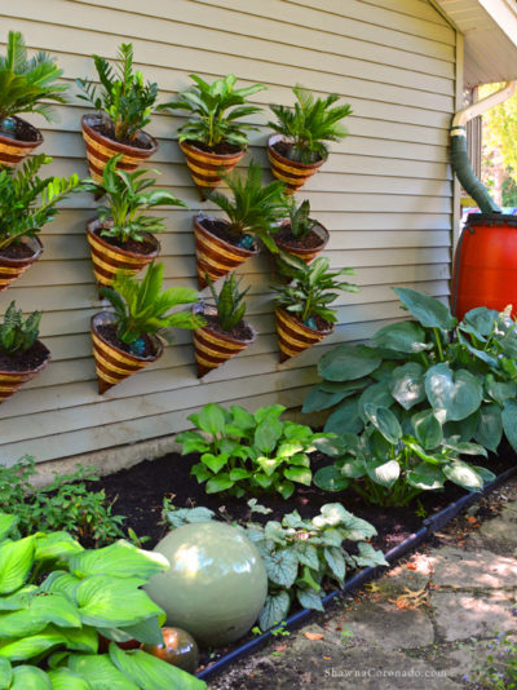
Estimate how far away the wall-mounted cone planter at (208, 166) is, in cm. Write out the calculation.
Edges: (181, 152), (245, 152)
Physical span ≈ 32.1 cm
Span in the image = 245 - 181 = 64 px
Focal length ≈ 740 px
Distance = focal length × physical span / span in the image = 740 × 32.1 / 64 = 371.2 cm
